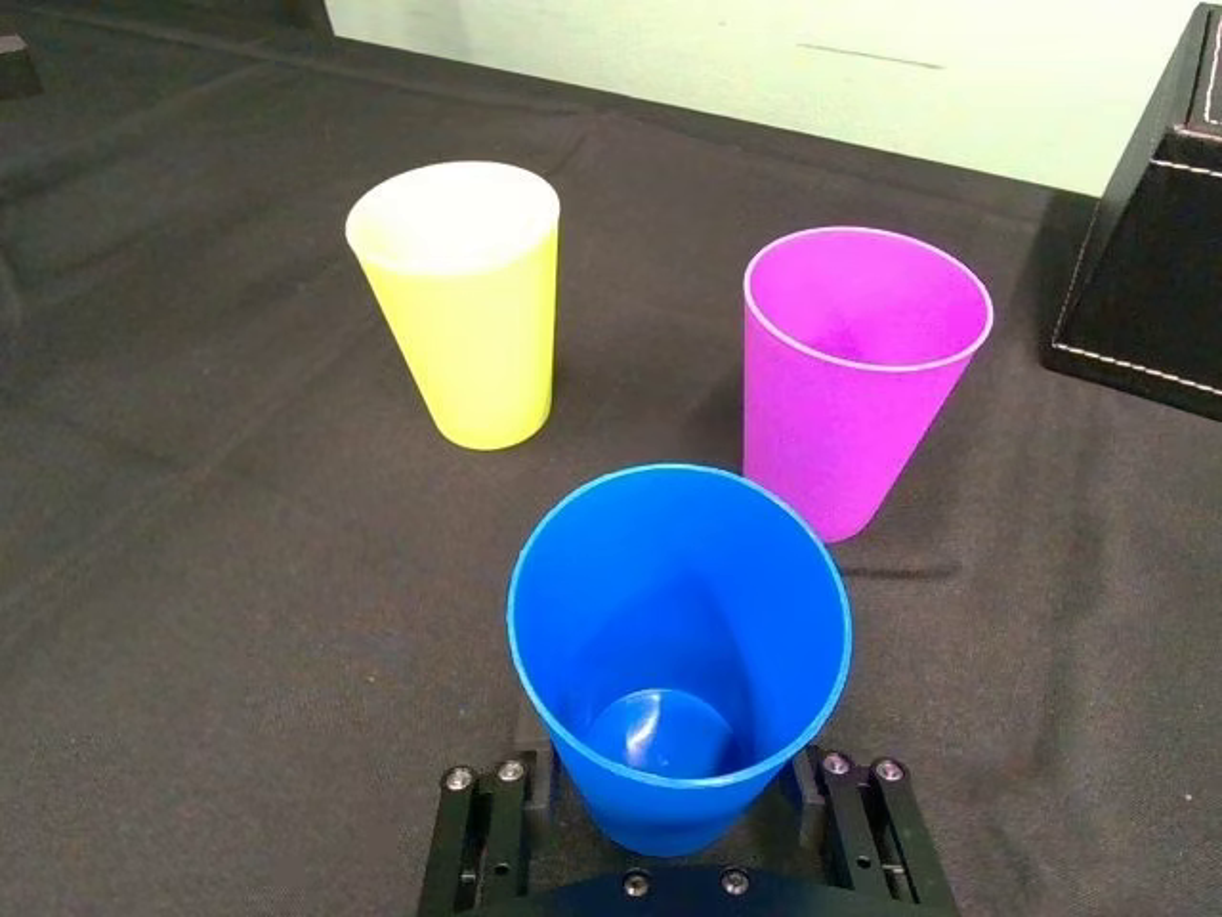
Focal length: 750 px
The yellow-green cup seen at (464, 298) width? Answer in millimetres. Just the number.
57
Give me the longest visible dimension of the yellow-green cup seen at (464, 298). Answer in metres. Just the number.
0.093
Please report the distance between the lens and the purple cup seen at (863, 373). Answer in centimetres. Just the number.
17.6
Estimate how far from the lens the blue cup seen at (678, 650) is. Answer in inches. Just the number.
7.2
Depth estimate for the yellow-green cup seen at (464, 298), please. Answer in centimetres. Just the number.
21.2
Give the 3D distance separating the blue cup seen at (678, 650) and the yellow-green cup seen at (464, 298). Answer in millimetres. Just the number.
112
